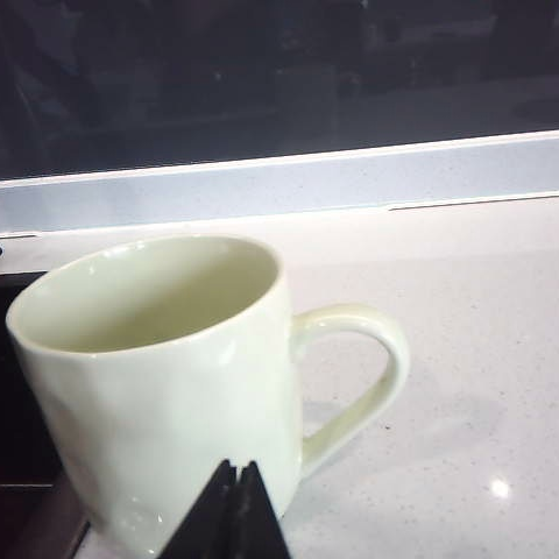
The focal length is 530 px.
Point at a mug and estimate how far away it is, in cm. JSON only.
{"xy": [162, 374], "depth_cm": 13.9}
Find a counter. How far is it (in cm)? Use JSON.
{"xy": [518, 383], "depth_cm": 24.9}
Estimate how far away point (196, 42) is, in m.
0.468
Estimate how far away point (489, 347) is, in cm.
27.8
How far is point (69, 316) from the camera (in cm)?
18.6
